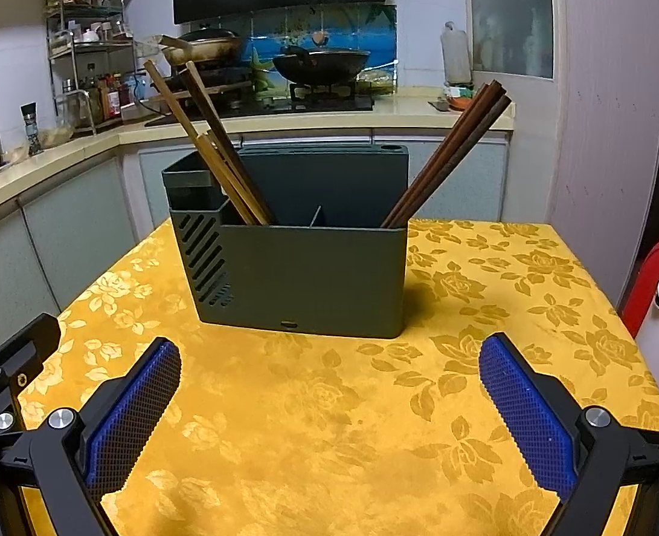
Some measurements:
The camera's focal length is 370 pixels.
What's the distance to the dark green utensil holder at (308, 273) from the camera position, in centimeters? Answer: 31.5
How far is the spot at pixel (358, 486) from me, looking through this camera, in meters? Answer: 0.215
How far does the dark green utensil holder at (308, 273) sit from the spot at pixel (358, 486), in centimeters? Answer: 17.5
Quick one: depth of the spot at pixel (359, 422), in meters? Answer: 0.261
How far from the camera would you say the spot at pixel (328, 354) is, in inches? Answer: 12.9
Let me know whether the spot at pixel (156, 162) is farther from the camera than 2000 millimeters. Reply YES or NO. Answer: NO
